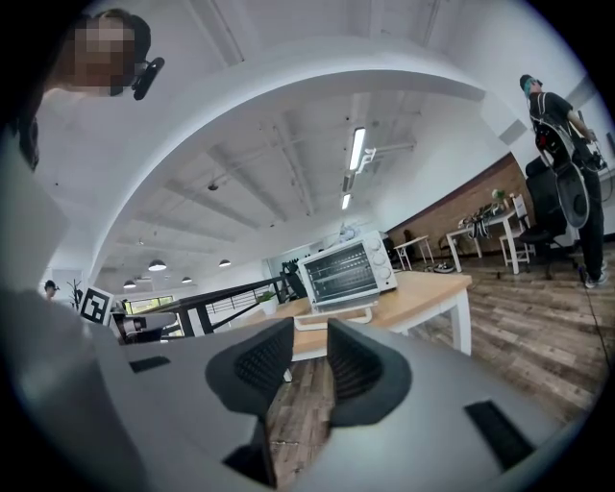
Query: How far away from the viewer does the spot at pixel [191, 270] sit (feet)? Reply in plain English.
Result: Roughly 22 ft from the viewpoint.
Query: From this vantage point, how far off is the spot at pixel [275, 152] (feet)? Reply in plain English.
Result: It's 9 ft away.
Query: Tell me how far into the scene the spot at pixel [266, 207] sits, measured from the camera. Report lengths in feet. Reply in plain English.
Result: 16 ft or so.
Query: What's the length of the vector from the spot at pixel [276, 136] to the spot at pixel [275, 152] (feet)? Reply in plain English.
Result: Estimated: 2 ft.
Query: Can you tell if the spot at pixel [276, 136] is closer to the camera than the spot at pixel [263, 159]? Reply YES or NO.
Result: YES
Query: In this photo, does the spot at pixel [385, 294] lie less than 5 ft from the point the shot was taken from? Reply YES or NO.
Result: YES
